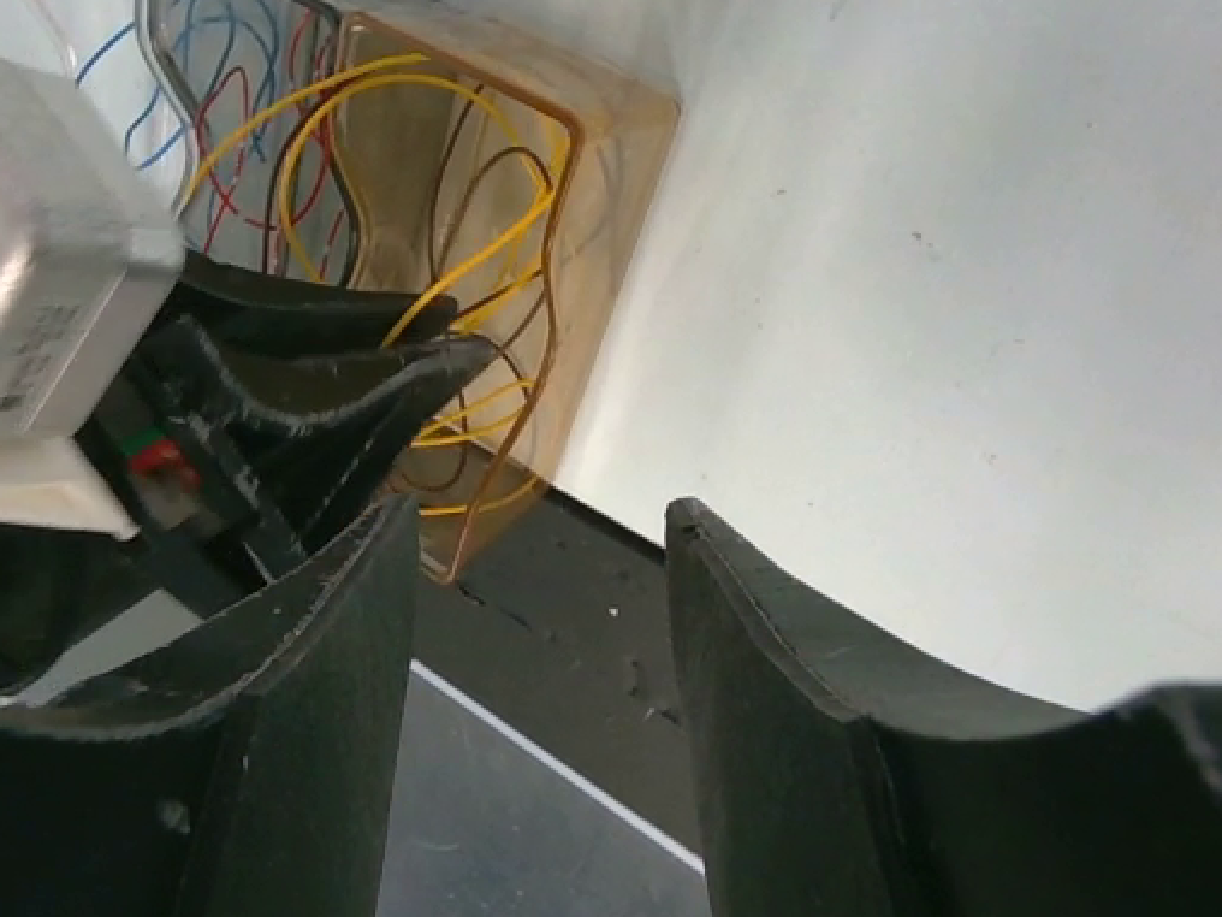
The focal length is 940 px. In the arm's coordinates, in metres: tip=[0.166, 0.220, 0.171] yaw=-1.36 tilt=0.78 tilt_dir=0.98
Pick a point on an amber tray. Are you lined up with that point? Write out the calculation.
Amber tray: at (621, 157)
Going straight down, the gripper lands at: (856, 302)
Gap right in the image ≈ -0.062 m
Gap up in the image ≈ 0.040 m
Image right, in the arm's axes = (cos(yaw), sin(yaw)) = (cos(-1.36), sin(-1.36)) = (0.209, -0.978)
Image up, in the arm's axes = (-sin(yaw), cos(yaw)) = (0.978, 0.209)
Move = gap right × image right + gap up × image up = -0.062 × (0.209, -0.978) + 0.040 × (0.978, 0.209) = (0.026, 0.069) m
New position = tip + move = (0.166, 0.220) + (0.026, 0.069) = (0.192, 0.289) m
Length of the move = √(0.026² + 0.069²) = 0.074 m
Lined up (within 0.02 m)? 0.074 ≥ 0.02, so no
